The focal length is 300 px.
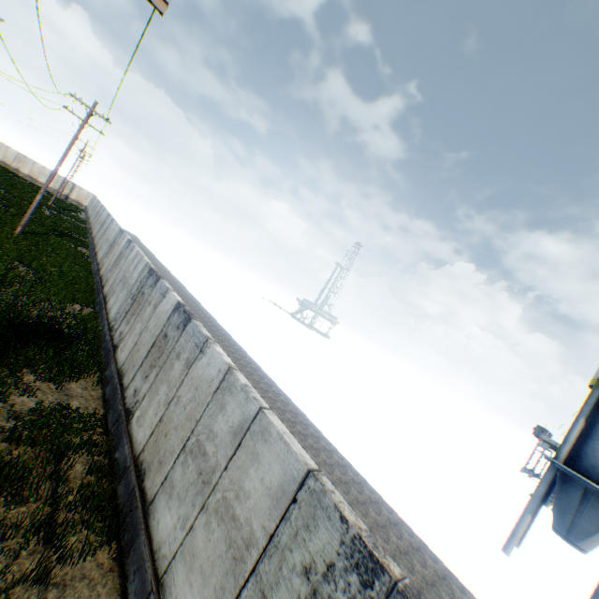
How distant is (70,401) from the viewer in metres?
8.09

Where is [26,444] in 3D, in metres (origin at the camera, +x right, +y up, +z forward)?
(-5.60, -2.97, 6.14)

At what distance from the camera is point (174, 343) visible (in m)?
7.20

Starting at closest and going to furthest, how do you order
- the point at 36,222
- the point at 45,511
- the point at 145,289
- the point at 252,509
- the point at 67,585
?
the point at 252,509, the point at 67,585, the point at 45,511, the point at 145,289, the point at 36,222

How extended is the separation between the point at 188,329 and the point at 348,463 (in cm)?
1141

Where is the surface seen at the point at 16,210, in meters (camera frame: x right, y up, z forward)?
(-22.32, 7.05, 23.61)

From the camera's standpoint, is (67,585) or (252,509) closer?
(252,509)

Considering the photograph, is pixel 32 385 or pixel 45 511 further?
pixel 32 385

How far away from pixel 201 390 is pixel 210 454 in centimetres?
122

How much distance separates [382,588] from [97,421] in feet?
26.6

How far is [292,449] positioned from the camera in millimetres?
3717

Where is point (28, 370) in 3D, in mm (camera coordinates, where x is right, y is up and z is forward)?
(-7548, -1969, 8344)

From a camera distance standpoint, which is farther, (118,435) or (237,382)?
(118,435)

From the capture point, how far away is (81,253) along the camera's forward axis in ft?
76.9

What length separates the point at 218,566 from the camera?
3.75m

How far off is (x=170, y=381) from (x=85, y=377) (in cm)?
475

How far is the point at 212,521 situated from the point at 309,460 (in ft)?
5.78

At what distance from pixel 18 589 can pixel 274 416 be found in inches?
167

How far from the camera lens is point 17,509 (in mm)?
5051

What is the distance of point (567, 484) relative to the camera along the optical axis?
570 inches

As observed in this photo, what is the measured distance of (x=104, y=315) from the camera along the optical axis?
42.4 ft

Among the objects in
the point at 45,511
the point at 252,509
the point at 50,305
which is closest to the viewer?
the point at 252,509

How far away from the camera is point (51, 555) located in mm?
4285
